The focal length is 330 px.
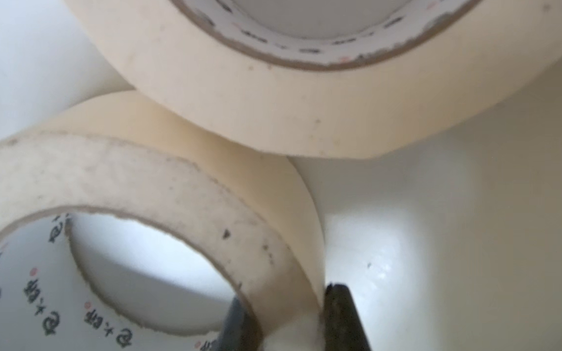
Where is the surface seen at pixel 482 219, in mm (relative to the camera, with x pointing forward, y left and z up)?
(116, -69, -13)

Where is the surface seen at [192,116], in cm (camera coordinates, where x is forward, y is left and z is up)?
(6.8, 1.8, 1.2)

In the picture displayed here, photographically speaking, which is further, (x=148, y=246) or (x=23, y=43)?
(x=148, y=246)

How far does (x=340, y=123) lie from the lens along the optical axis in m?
0.07

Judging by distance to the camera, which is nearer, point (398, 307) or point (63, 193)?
point (63, 193)

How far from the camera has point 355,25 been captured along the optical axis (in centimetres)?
9.2

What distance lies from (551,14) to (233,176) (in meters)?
0.07

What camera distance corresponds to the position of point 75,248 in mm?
129

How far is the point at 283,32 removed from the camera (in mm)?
94

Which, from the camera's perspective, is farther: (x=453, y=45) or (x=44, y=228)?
(x=44, y=228)

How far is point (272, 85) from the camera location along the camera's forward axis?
0.07m

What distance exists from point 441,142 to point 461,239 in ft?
0.12

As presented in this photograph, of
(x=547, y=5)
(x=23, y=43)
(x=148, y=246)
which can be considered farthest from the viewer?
(x=148, y=246)

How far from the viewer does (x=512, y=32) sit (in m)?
0.06

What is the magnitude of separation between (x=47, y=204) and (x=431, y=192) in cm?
11.0

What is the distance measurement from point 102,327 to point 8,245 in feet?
0.17

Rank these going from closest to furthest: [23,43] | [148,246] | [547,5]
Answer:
[547,5], [23,43], [148,246]

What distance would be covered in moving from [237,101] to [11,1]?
0.08 metres

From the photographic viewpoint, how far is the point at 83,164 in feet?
0.24

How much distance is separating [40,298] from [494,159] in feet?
0.51

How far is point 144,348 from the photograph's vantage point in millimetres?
138

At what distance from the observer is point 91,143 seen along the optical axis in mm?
70

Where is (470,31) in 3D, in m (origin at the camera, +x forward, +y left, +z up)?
(0.060, -0.036, 0.026)
